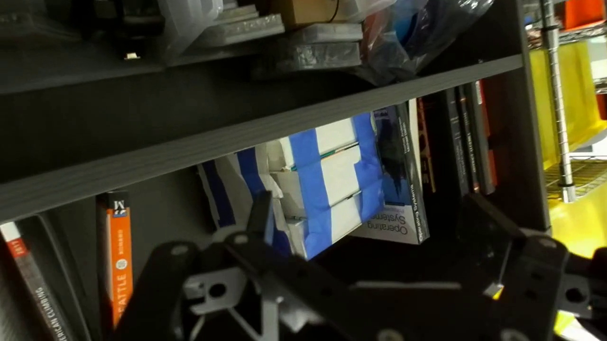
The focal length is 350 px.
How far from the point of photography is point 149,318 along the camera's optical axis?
0.265ft

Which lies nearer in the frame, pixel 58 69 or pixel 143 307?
pixel 143 307

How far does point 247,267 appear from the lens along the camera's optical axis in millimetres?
101

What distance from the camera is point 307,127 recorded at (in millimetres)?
378

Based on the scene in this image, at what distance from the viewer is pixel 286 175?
0.453m

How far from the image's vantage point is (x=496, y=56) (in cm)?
73.1

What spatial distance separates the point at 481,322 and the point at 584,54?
1.237m

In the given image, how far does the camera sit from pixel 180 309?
3.38 inches

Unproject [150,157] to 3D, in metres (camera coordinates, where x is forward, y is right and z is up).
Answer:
(0.280, -0.124, 0.011)

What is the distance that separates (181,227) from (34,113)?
0.939 ft

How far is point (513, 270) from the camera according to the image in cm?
9.4

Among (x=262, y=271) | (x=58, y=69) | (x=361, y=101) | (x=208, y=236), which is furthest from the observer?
(x=208, y=236)

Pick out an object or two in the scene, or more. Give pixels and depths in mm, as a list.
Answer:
- orange-spined book [121, 260]: 269 mm

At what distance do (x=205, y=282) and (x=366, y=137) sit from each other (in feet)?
1.558

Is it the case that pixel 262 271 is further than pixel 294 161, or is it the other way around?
pixel 294 161

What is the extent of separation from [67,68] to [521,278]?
658 millimetres

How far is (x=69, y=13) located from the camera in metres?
0.470

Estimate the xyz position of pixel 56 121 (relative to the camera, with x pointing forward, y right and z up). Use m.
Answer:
(0.541, -0.384, 0.077)
